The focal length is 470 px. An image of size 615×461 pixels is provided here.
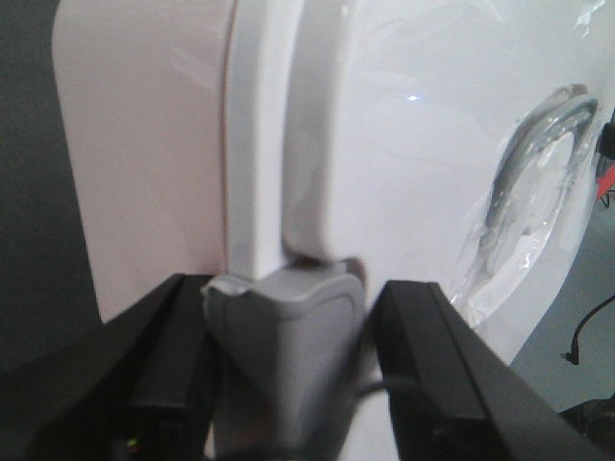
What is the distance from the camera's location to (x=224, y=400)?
0.339ft

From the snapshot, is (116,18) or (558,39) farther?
(558,39)

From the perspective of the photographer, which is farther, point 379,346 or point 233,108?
point 379,346

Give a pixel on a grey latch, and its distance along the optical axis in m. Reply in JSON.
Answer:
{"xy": [283, 355], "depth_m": 0.090}

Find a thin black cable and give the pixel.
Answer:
(575, 351)

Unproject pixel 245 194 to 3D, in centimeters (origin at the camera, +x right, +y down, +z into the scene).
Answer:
(-1.1, -0.3, 9.5)

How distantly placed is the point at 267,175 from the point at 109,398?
0.153 feet

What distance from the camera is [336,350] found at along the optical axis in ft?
0.34

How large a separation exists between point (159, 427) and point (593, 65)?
0.22 metres

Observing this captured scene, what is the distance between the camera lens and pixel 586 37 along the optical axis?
7.26 inches

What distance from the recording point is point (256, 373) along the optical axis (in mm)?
97

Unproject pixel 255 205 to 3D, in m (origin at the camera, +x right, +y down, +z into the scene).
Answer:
(-0.009, -0.001, 0.095)

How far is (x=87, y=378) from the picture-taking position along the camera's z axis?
0.07m

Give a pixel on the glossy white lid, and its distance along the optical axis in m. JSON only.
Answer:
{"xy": [404, 144], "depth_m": 0.119}

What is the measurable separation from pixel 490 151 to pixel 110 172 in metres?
0.12

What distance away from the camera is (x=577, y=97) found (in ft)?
0.67

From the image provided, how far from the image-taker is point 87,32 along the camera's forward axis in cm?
10.0

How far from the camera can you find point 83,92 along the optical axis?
10.9 cm

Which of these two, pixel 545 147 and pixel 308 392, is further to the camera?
pixel 545 147

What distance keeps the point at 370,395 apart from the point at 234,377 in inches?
2.12
